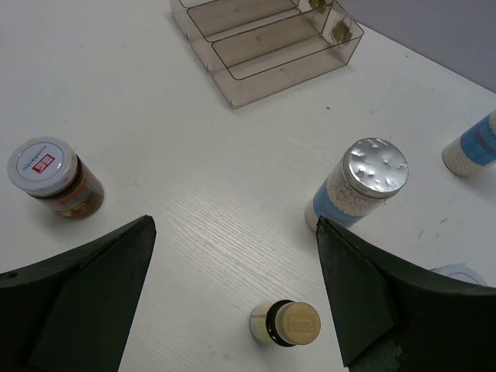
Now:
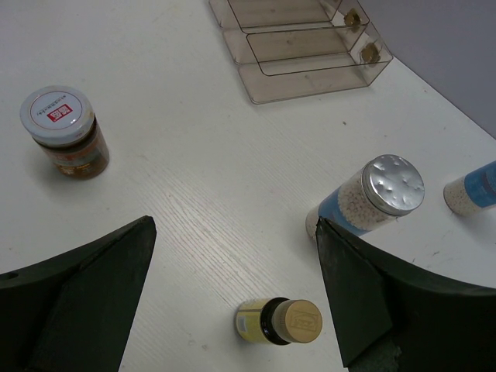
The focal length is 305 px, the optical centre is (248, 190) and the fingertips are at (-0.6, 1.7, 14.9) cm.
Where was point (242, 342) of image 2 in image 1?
[262, 345]
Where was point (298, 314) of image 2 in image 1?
[295, 318]
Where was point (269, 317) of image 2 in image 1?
[273, 321]
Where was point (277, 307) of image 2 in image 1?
[277, 311]
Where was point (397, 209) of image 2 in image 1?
[382, 192]
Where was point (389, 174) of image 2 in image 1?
[369, 158]
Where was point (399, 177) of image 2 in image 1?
[379, 159]
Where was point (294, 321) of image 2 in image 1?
[292, 324]
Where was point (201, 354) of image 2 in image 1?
[224, 364]
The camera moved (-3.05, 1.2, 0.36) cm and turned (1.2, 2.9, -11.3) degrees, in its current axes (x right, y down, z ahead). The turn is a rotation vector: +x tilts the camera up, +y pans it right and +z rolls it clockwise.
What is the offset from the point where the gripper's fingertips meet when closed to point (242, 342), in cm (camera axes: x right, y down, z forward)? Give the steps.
In image 1: (262, 345)
Lens distortion: small
Without the rotation = (262, 345) rotated by (-1.2, -2.9, 11.3) degrees = (215, 352)
Parallax in x = 215 − 242 = -27 px
Pixels from centre = 215 − 248 = -33 px
Depth = (focal length × move right − pixels from centre × move ahead) ÷ parallax = (305 × (-3.05) − (-33) × 0.36) ÷ (-27) = (-930.25 − (-11.88)) ÷ (-27) = -918.37 ÷ (-27) = 34.0 cm
Right of the camera ≈ -0.6 cm
Down from the camera ≈ 17.2 cm
From the fingertips = (right, down, depth) − fingertips = (-0.6, 17.2, 34.0) − (-0.6, 1.7, 14.9) = (0.0, 15.5, 19.1) cm
Would the fingertips close on that exact spot? no
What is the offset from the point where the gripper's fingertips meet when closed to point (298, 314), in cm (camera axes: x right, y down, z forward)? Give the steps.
In image 1: (295, 318)
Lens distortion: small
Without the rotation = (295, 318) rotated by (-1.2, -2.9, 11.3) degrees = (253, 330)
Parallax in x = 253 − 298 = -45 px
Pixels from centre = 253 − 248 = 5 px
Depth = (focal length × move right − pixels from centre × move ahead) ÷ parallax = (305 × (-3.05) − 5 × 0.36) ÷ (-45) = (-930.25 − 1.8) ÷ (-45) = -932.05 ÷ (-45) = 20.7 cm
Right of the camera = (x − centre x) × depth ÷ focal length = (298 − 248) × 20.7 ÷ 305 = 3.4 cm
Down from the camera = (y − centre y) × depth ÷ focal length = (314 − 190) × 20.7 ÷ 305 = 8.4 cm
From the fingertips = (right, down, depth) − fingertips = (3.4, 8.4, 20.7) − (-0.6, 1.7, 14.9) = (4.0, 6.7, 5.8) cm
Would the fingertips close on that exact spot? no
